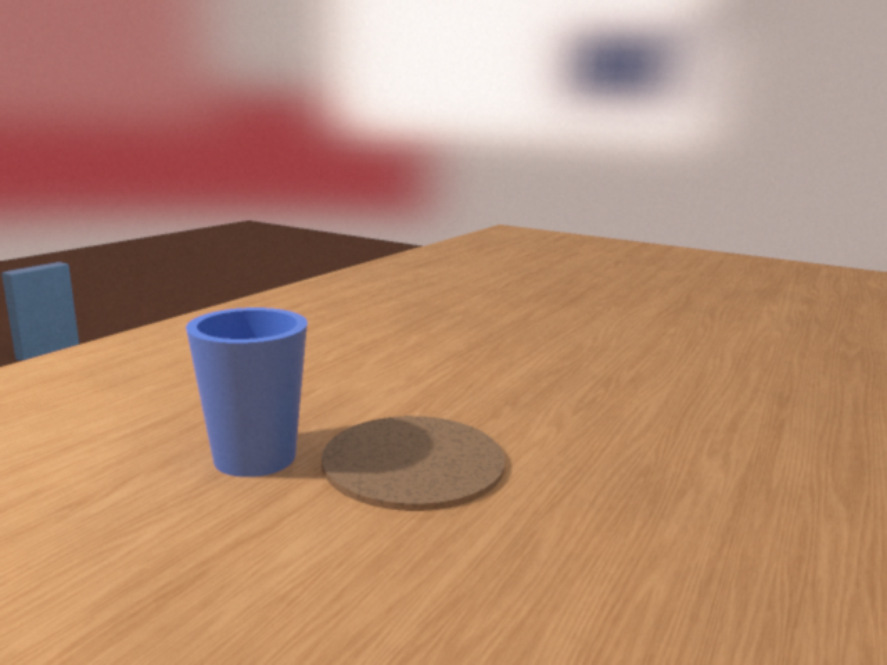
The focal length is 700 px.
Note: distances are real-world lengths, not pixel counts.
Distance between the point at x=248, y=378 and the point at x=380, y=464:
3.2 in
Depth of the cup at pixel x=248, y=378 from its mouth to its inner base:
2.6 in
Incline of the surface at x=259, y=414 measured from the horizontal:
84 deg
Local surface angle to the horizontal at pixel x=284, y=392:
84 deg
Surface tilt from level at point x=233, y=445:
84 deg
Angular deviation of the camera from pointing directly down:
72 deg
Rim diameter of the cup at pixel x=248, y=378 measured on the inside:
1.9 in
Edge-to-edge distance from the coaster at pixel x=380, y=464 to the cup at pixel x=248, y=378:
0.6 in
